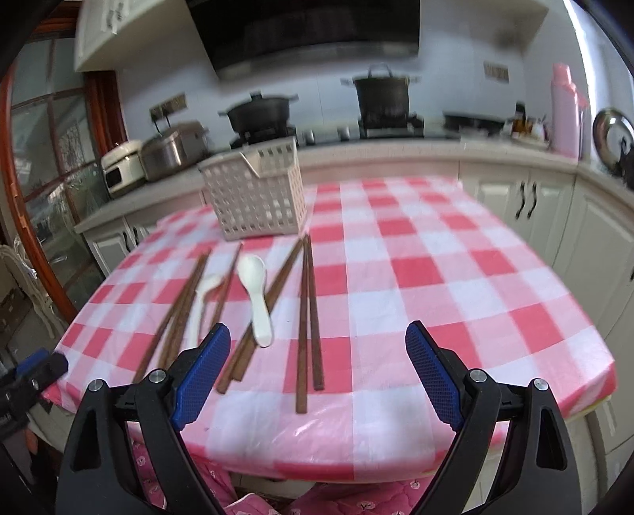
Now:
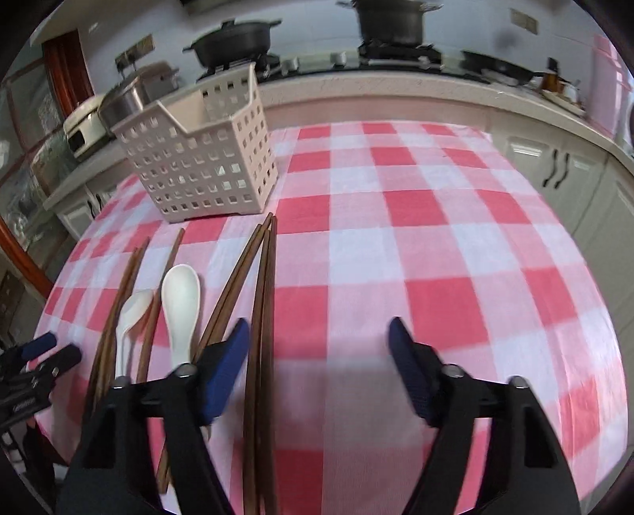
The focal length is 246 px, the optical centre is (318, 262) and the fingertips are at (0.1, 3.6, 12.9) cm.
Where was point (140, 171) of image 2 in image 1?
[215, 199]
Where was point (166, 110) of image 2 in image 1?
[246, 159]
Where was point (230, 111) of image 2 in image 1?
[278, 168]
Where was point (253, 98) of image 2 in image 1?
[296, 161]
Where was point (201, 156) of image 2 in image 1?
[264, 192]
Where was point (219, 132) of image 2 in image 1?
[279, 178]
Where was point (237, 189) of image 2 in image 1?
[285, 216]
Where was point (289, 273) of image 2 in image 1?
[320, 277]
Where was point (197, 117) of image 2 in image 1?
[258, 169]
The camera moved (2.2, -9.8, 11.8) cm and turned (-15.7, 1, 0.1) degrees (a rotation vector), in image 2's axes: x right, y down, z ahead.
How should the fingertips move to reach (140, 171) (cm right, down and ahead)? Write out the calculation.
Match in image 1: (215, 199)
Lens distortion: too large to triangulate
Estimated depth: about 20.5 cm
Right of the camera: about -19.7 cm
Down from the camera: about -10.1 cm
From the fingertips = (right, down, depth) - fingertips = (-19.7, -10.1, 20.5) - (0.1, 3.6, 12.9) = (-19.8, -13.7, 7.6) cm
Would closing now pinch that exact spot? no
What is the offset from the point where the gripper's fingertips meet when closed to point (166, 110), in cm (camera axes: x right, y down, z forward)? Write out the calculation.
Match in image 1: (246, 159)
Lens distortion: too large to triangulate
Estimated depth: about 15.2 cm
Right of the camera: about -13.2 cm
Down from the camera: about -13.2 cm
From the fingertips = (right, down, depth) - fingertips = (-13.2, -13.2, 15.2) - (0.1, 3.6, 12.9) = (-13.3, -16.8, 2.3) cm
Would closing now pinch that exact spot? no
